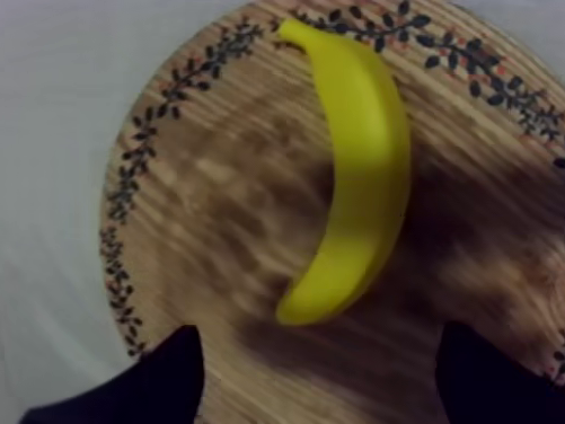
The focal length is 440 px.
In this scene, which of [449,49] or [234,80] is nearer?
[449,49]

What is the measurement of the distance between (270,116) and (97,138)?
0.152 meters

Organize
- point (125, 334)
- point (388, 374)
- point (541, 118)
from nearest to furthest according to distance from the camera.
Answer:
point (541, 118), point (388, 374), point (125, 334)

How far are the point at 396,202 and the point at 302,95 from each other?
0.077 m

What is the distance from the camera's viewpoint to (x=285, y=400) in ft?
0.911

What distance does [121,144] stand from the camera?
10.88 inches

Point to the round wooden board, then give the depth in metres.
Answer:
(214, 226), 0.266 metres

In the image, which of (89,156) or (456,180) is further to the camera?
(89,156)

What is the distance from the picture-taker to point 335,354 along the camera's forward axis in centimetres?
25.2

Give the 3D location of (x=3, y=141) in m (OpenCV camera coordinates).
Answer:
(-0.271, -0.068, 0.356)

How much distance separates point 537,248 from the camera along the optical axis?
0.188m

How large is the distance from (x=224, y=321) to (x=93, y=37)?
0.231 meters

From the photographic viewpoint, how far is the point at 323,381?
0.261m

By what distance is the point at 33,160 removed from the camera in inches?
13.62

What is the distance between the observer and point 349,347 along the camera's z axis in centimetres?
24.7

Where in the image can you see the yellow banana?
(355, 169)

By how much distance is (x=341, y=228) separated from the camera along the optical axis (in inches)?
8.07

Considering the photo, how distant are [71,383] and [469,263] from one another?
0.404 meters

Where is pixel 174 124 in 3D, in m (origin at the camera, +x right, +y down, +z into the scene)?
(-0.067, -0.054, 0.260)
